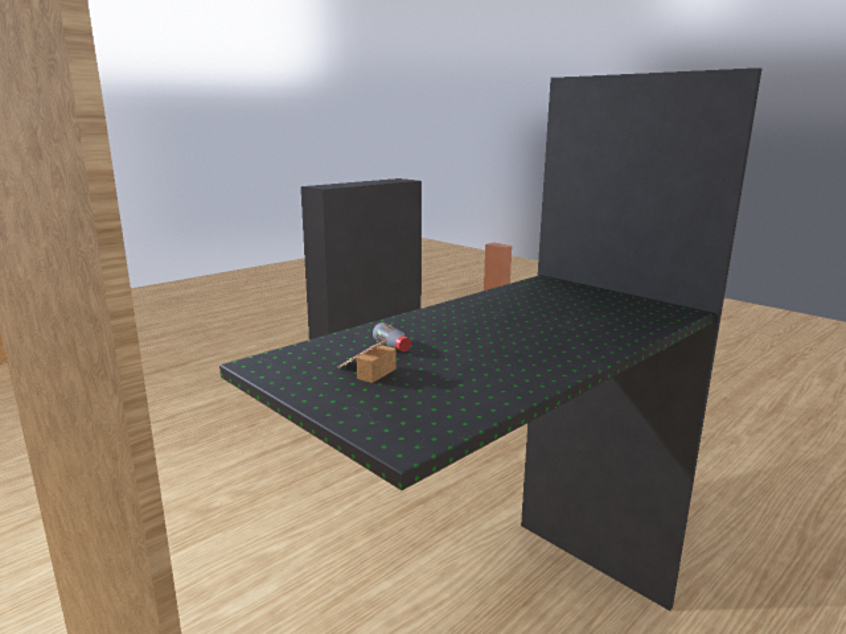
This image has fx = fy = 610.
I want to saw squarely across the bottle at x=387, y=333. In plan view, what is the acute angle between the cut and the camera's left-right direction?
35 degrees.

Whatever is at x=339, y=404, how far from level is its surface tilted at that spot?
0 degrees.

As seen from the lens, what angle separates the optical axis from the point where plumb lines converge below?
72 degrees.

